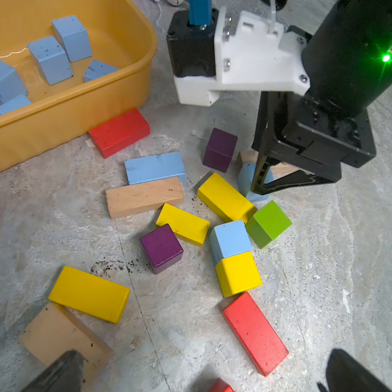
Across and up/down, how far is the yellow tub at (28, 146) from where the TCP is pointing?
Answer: 168 mm left and 39 mm up.
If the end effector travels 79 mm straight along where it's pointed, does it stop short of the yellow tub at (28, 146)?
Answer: Yes.
